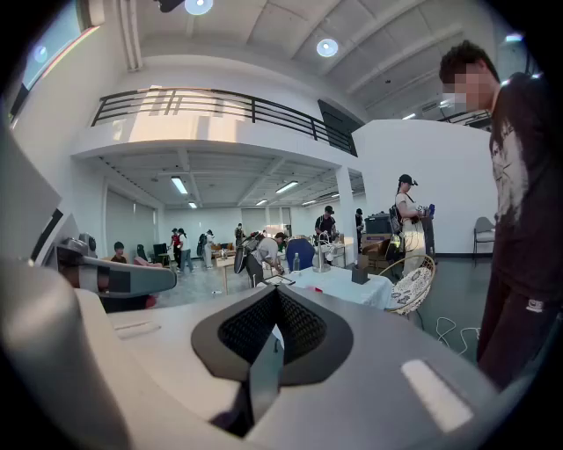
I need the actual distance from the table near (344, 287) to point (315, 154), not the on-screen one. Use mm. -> Approximately 2501mm.
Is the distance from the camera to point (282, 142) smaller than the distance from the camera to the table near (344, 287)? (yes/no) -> no
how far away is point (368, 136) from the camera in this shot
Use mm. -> Roughly 2859mm.
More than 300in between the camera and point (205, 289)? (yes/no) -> no
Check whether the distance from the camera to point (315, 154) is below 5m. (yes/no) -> yes
